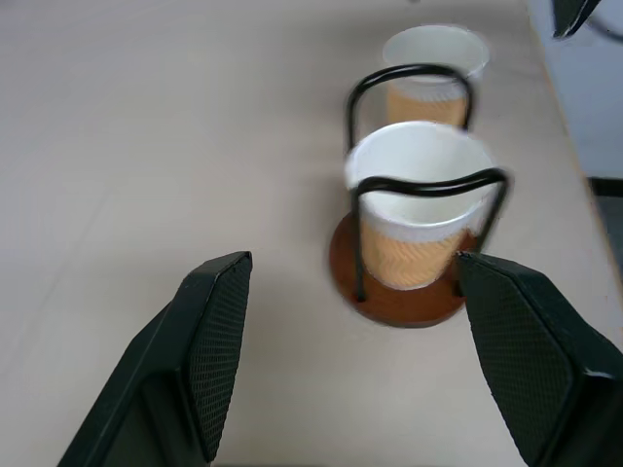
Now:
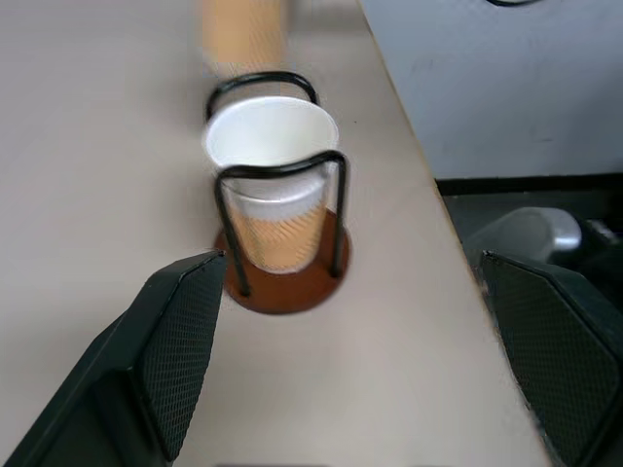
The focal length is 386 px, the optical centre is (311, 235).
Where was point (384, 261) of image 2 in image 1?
hidden
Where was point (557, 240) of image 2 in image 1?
out of view
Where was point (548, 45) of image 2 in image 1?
out of view
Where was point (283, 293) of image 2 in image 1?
[399, 304]
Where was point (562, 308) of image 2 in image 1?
on the gripper
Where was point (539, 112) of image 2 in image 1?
out of view
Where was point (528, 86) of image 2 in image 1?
out of view
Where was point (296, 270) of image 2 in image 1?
[414, 281]
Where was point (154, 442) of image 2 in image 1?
on the gripper
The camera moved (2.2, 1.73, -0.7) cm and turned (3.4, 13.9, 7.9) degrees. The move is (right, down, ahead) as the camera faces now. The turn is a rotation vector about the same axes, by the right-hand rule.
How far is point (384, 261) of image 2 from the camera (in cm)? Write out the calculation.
In image 1: hidden, so can't triangulate
Depth ≈ 29.2 cm
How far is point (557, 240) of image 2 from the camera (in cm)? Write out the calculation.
In image 1: out of view, so can't triangulate
Depth ≈ 42.1 cm
